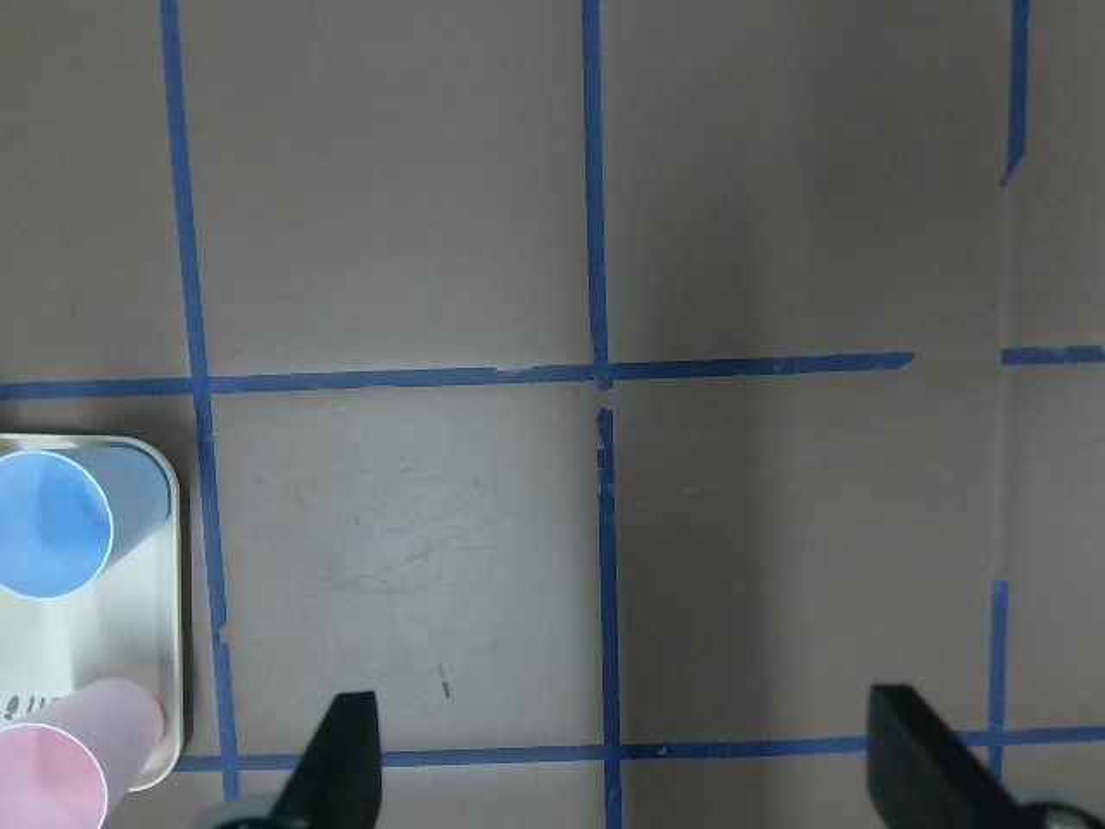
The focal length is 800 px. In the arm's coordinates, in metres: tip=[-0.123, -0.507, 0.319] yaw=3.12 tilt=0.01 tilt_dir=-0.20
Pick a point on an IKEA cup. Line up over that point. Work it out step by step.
IKEA cup: pixel (78, 508)
Going straight down, the gripper lands at: (581, 456)
Offset right in the image ≈ -0.296 m
Offset up in the image ≈ -0.027 m
Image right, in the arm's axes = (cos(yaw), sin(yaw)) = (cos(3.12), sin(3.12)) = (-1.000, 0.022)
Image up, in the arm's axes = (-sin(yaw), cos(yaw)) = (-0.022, -1.000)
Move = offset right × image right + offset up × image up = -0.296 × (-1.000, 0.022) + (-0.027) × (-0.022, -1.000) = (0.297, 0.020) m
New position = tip + move = (-0.123, -0.507) + (0.297, 0.020) = (0.174, -0.487) m
Length of the move = √(0.297² + 0.020²) = 0.298 m
Lined up already (within 0.02 m)? 0.298 ≥ 0.02, so no
